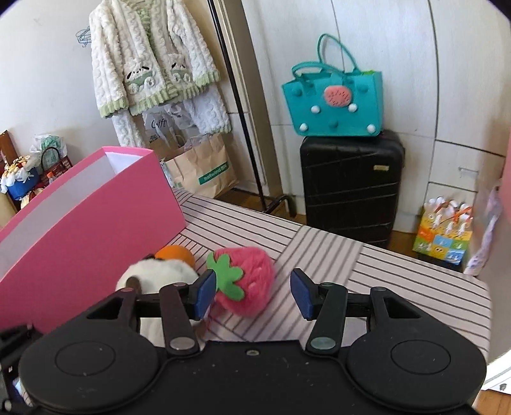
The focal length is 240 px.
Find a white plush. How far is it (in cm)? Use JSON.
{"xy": [156, 275], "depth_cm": 15.4}
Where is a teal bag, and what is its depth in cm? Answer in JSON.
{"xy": [334, 99], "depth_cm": 61.3}
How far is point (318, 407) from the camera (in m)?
0.035
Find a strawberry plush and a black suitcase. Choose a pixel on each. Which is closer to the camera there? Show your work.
Strawberry plush: pixel (246, 281), depth ≈ 18.1 cm
Black suitcase: pixel (351, 188), depth ≈ 74.4 cm
Depths: 18.1 < 74.4
Answer: strawberry plush
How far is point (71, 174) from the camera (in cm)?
31.5
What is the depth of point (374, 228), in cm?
79.9
